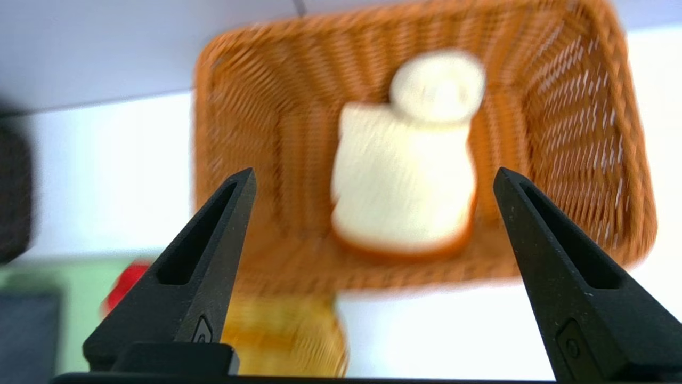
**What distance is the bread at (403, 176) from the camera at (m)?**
From the viewpoint of this photo, the bread at (403, 176) is 0.243 m away.

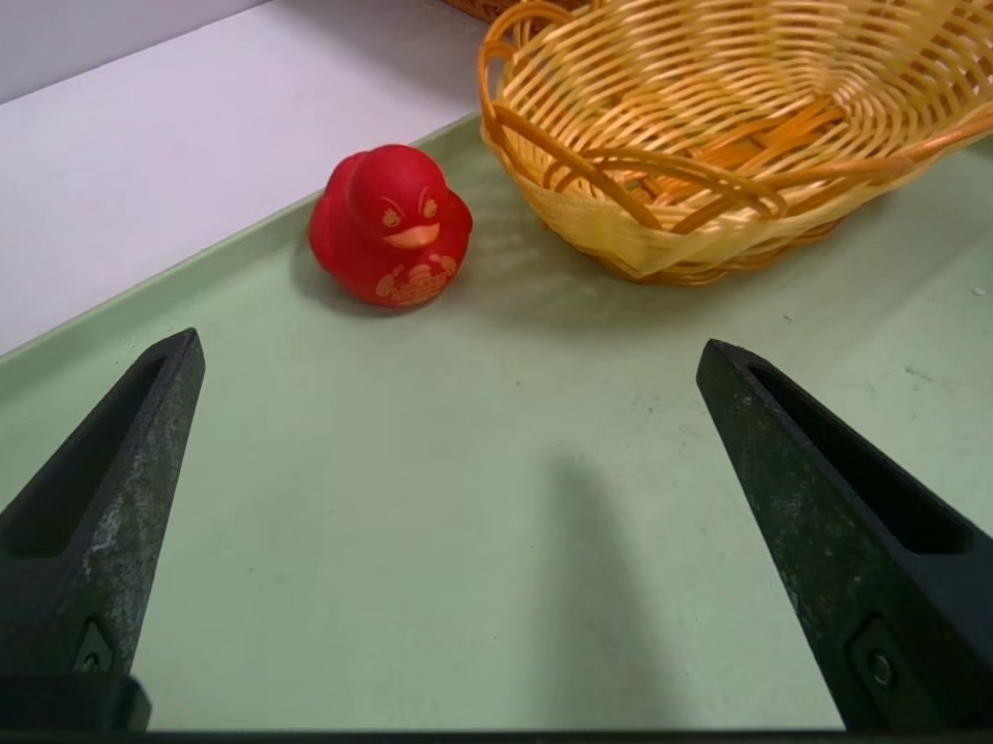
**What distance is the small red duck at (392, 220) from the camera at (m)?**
From the viewpoint of this photo, the small red duck at (392, 220) is 0.172 m away.

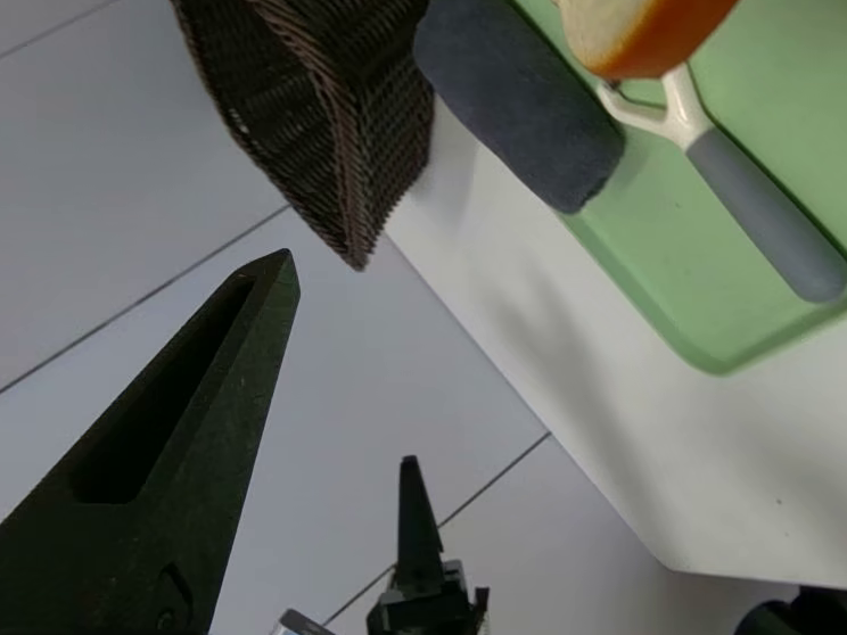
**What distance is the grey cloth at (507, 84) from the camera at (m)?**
From the viewpoint of this photo, the grey cloth at (507, 84) is 0.358 m away.

